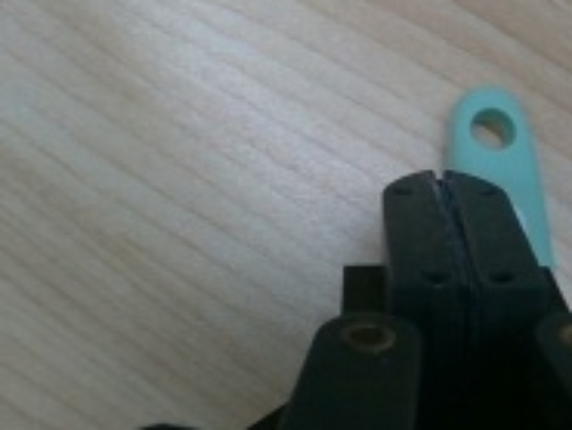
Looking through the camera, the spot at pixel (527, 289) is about 0.07 metres away.
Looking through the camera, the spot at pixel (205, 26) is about 0.13 metres away.
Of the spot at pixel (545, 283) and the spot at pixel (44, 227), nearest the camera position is the spot at pixel (545, 283).
